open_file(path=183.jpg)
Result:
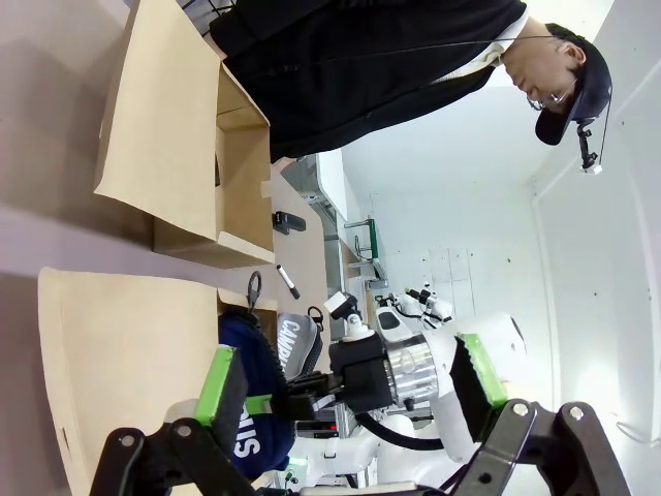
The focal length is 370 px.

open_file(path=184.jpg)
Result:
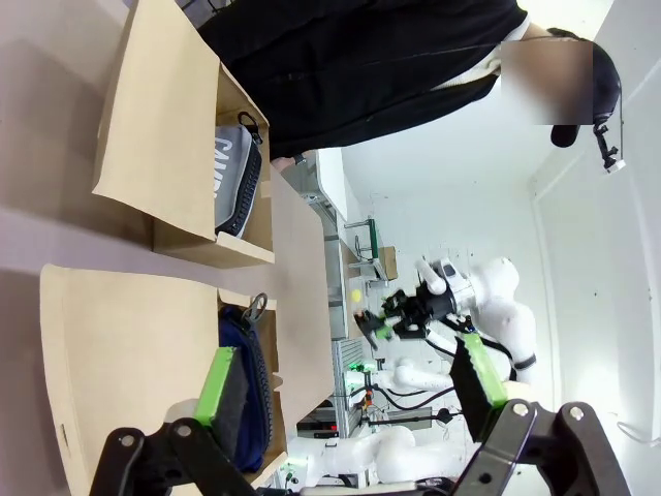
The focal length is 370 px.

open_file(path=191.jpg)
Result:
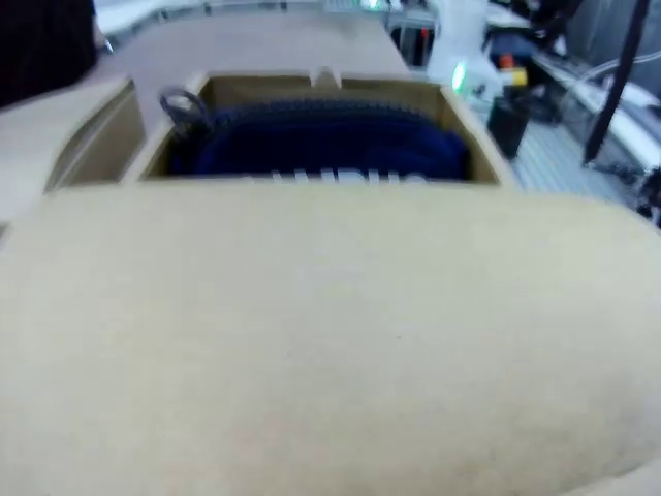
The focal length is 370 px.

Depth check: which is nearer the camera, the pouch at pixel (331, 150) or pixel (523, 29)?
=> the pouch at pixel (331, 150)
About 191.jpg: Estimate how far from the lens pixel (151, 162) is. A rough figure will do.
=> 21 centimetres
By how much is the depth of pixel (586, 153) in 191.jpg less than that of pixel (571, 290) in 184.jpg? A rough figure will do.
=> 254 centimetres
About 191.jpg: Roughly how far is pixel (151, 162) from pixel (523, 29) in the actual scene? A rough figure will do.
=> 208 centimetres
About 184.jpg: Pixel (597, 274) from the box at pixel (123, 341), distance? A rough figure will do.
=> 340 centimetres
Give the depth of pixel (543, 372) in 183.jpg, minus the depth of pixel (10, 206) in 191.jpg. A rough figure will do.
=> 302 centimetres
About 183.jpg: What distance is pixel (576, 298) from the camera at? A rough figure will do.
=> 292 centimetres
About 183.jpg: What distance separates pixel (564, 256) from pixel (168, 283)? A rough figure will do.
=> 370 centimetres
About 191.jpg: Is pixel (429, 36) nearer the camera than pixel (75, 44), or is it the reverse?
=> pixel (75, 44)
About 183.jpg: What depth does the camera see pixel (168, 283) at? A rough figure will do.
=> 31 centimetres
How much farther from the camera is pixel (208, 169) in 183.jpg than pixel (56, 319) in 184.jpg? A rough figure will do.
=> 17 centimetres
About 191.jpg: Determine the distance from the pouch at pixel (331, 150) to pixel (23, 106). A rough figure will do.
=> 31 centimetres
